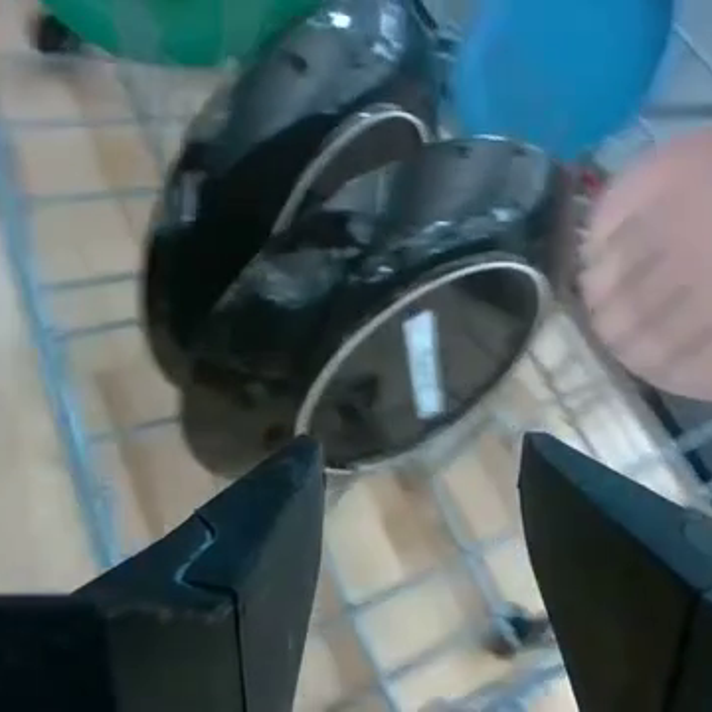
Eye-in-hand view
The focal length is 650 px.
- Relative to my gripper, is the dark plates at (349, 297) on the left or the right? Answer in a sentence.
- With respect to the fingers, the dark plates at (349, 297) is located on the left.
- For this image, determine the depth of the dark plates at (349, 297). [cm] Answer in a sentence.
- The depth of the dark plates at (349, 297) is 23.3 cm.
